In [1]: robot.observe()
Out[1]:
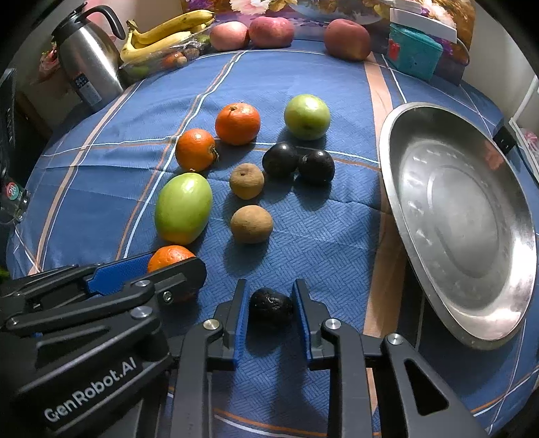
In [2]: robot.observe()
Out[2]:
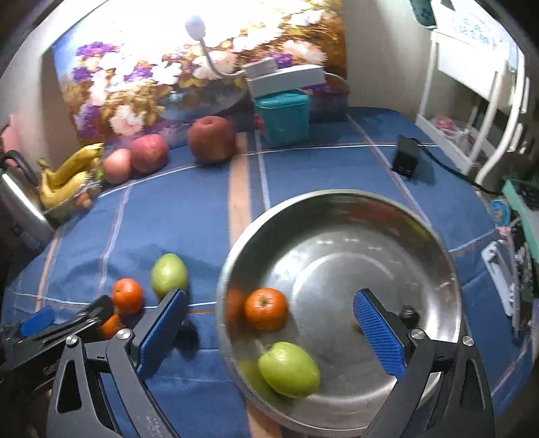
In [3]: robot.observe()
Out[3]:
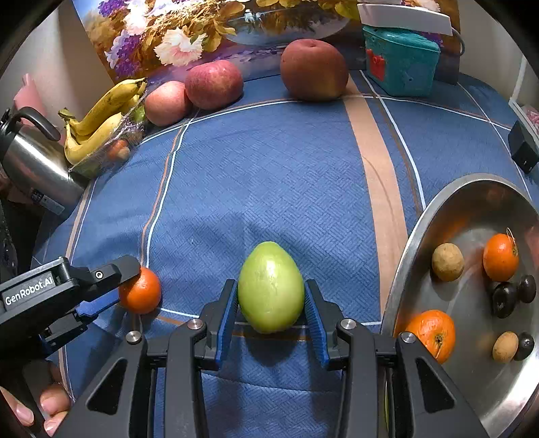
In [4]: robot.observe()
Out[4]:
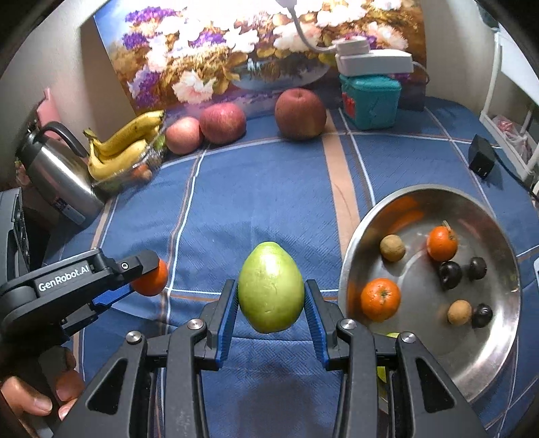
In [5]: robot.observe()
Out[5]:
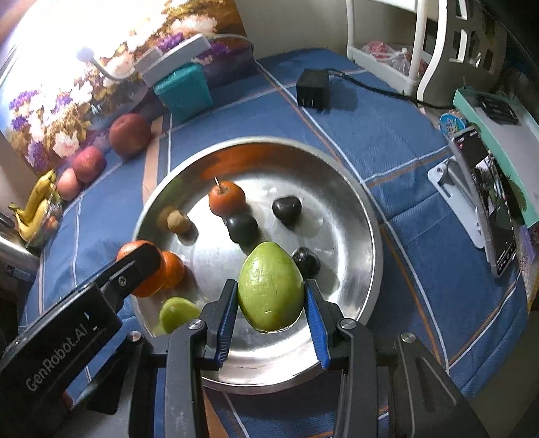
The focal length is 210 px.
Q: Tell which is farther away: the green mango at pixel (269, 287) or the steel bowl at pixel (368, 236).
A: the steel bowl
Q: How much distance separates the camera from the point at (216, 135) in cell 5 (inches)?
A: approximately 10.4 inches
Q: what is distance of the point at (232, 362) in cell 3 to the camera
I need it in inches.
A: approximately 4.5 inches
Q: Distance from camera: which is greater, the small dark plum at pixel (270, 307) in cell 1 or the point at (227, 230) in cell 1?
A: the point at (227, 230) in cell 1
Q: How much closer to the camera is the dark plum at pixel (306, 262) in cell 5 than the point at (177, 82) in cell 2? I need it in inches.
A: 5.2 inches
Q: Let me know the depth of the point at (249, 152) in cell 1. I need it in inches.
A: approximately 6.7 inches
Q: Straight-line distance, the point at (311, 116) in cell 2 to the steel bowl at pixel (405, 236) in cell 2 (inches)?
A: approximately 11.2 inches
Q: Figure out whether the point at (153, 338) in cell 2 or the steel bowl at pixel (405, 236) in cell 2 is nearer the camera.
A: the point at (153, 338) in cell 2
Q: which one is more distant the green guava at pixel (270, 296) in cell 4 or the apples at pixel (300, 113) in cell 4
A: the apples
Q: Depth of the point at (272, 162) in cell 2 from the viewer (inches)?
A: approximately 11.7 inches
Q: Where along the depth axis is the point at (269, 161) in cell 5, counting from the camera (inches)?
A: approximately 8.3 inches
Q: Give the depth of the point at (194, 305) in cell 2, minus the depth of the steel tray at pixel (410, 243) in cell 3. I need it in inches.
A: 3.6 inches
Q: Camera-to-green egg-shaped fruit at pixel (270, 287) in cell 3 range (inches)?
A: approximately 3.8 inches
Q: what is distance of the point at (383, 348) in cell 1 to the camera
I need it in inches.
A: approximately 2.3 inches
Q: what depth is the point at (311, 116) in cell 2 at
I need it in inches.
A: approximately 14.3 inches
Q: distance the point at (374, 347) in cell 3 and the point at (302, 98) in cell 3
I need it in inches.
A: approximately 9.0 inches
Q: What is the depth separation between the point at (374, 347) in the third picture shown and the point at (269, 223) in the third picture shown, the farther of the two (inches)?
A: approximately 3.6 inches
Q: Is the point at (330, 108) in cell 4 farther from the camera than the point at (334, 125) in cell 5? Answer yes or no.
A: yes
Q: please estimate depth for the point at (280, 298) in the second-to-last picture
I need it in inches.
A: approximately 3.7 inches
